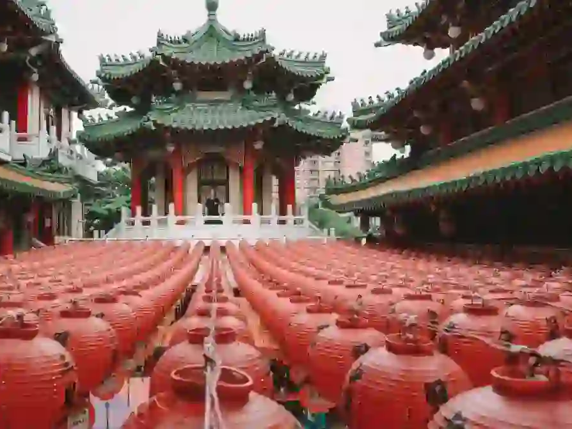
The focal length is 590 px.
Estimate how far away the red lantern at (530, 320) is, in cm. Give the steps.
Opposite edges: (505, 315), (563, 315)
Actual span ~ 30.5 cm
Span in pixels = 563 - 505 = 58 px
Depth = focal length * actual span / span in pixels = 590 * 30.5 / 58 = 310.3 cm
